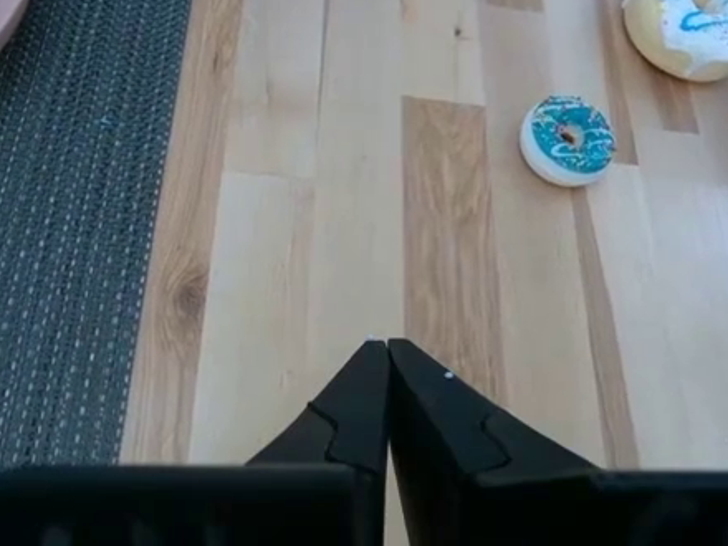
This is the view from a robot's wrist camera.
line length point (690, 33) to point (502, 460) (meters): 0.330
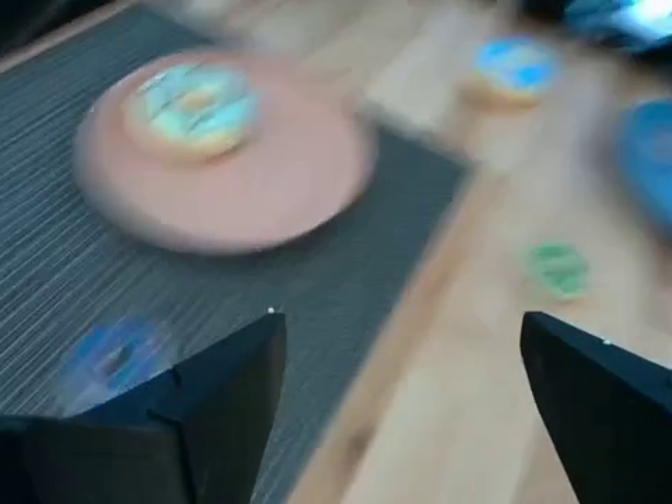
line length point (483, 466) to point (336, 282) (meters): 0.147
